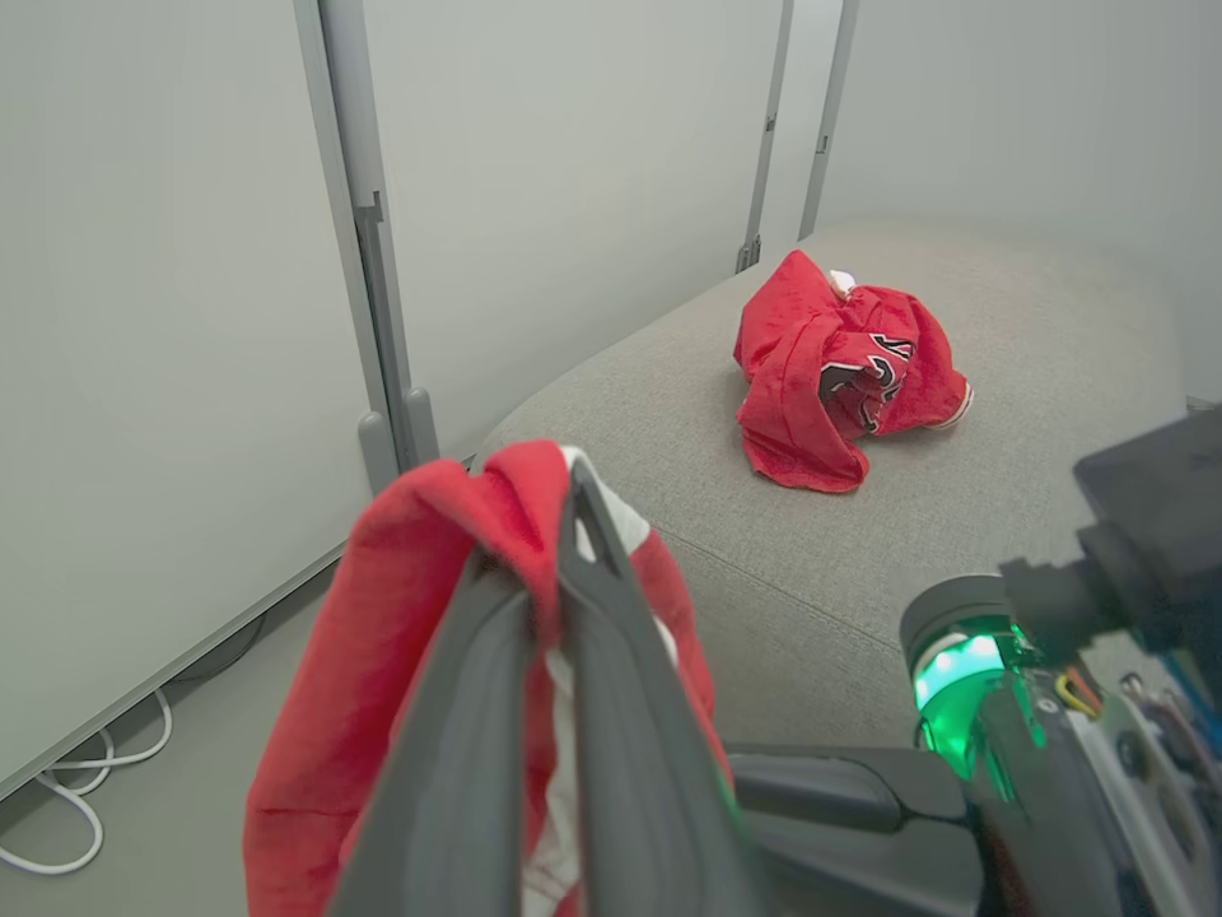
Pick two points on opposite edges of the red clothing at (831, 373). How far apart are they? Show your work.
Actual size ≈ 15.8 cm
Edge pixels: (768, 279), (871, 434)
Size in pixels = √((871 − 768)² + (434 − 279)²) = 186 px
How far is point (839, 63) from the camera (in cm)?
127.6
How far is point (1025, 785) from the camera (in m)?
0.131
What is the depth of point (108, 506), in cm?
57.5
